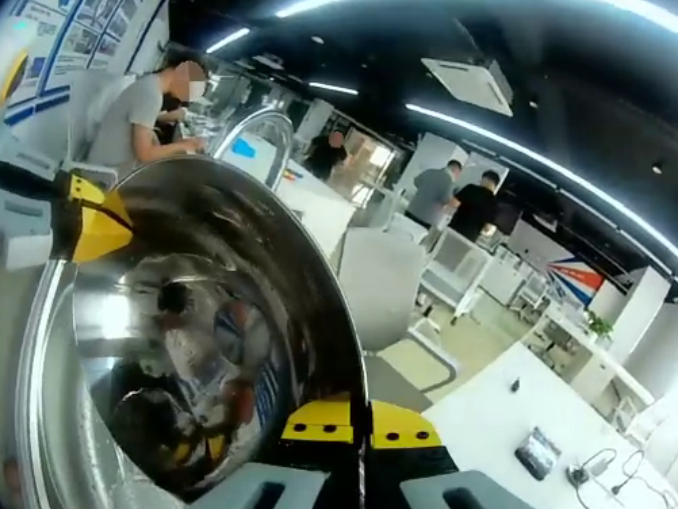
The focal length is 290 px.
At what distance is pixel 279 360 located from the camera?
13.5 centimetres

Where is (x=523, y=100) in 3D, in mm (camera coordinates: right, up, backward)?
(2120, 1860, -2519)

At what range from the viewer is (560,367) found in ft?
9.519

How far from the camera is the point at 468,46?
86.07 inches

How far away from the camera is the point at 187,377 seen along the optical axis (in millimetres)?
139

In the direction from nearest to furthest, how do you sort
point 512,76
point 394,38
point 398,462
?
point 398,462
point 512,76
point 394,38

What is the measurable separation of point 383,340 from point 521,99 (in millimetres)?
3271

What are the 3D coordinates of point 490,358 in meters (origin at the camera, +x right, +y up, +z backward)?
(1.585, -1.108, -2.590)

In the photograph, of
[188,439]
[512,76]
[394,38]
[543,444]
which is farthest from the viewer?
[394,38]

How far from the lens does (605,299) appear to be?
144.74 inches

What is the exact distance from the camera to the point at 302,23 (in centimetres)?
326.9

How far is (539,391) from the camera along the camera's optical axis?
0.733 meters

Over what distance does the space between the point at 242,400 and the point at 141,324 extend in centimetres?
7.6

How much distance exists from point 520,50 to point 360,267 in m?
2.691

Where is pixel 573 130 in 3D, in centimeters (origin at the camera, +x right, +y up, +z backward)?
(268.7, 149.7, -228.3)

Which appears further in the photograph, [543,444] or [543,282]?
[543,282]

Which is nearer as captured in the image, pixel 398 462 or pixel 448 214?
pixel 398 462

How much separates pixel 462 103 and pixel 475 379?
13.740 ft

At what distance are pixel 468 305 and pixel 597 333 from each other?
260.1cm

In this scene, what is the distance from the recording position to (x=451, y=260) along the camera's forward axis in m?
2.069

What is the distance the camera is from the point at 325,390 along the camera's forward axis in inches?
4.62

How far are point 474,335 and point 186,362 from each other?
336.6cm

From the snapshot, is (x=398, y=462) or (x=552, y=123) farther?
(x=552, y=123)
